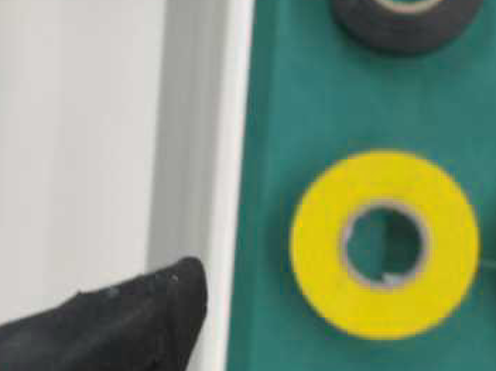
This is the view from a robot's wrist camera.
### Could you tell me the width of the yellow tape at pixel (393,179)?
Close to 7.5 cm.

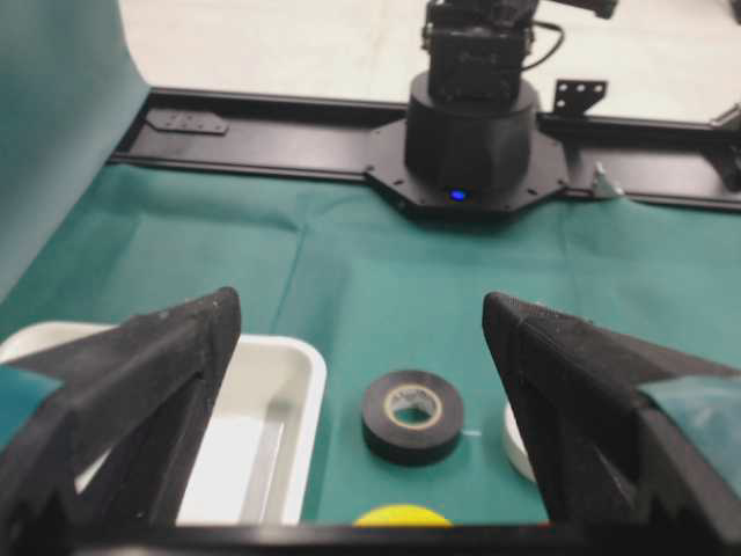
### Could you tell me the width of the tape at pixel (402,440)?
Close to 6.4 cm.

